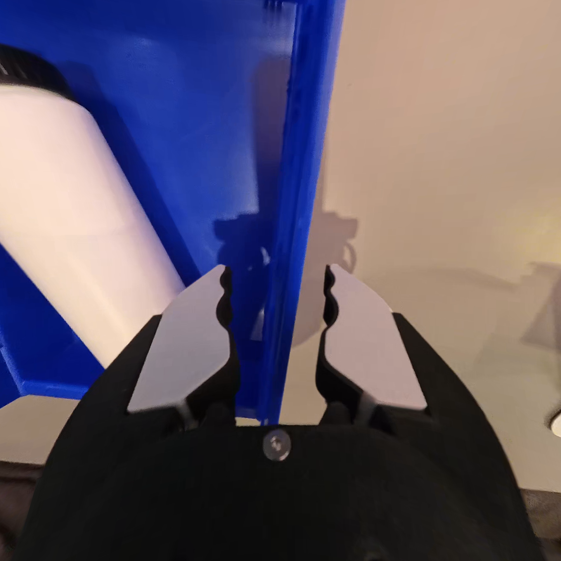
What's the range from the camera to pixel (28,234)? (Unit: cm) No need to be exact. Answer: Around 12 centimeters.
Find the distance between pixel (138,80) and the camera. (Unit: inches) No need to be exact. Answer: It's about 6 inches away.
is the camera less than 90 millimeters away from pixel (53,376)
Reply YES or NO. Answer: NO
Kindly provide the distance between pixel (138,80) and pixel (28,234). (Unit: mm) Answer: Roughly 115 millimeters.
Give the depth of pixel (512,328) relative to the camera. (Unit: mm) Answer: Roughly 250 millimeters.
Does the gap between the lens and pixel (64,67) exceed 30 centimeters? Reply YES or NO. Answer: NO
